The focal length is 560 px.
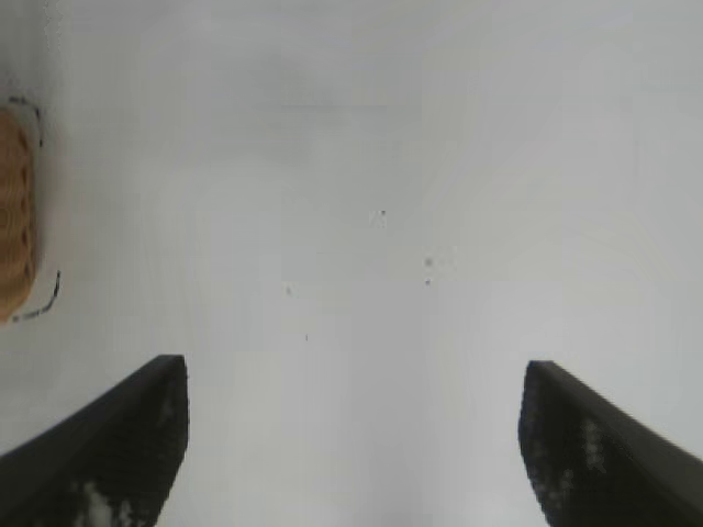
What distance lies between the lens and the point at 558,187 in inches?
13.38

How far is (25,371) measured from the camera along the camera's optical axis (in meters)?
0.37

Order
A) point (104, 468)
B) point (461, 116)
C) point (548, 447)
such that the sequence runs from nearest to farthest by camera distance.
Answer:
1. point (104, 468)
2. point (548, 447)
3. point (461, 116)

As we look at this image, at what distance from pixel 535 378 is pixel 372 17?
0.28 metres

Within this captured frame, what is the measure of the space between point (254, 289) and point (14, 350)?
164 mm

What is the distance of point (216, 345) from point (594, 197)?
25.1 cm

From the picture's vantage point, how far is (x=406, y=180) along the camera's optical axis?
346mm

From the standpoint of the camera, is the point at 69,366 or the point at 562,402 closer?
the point at 562,402

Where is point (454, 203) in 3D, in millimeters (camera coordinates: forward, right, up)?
(345, 61, 29)

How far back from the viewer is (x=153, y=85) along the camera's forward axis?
354 millimetres

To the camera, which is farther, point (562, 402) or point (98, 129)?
point (98, 129)

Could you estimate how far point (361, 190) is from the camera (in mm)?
348

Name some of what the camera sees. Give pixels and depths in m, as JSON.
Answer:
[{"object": "basket", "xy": [13, 220], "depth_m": 0.324}]

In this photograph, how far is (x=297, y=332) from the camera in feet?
1.18

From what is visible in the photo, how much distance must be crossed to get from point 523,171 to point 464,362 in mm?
123

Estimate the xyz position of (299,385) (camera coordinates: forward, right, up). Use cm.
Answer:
(36.1, -3.6, -8.6)

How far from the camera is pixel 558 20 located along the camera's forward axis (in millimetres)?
333

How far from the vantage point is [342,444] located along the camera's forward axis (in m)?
0.36
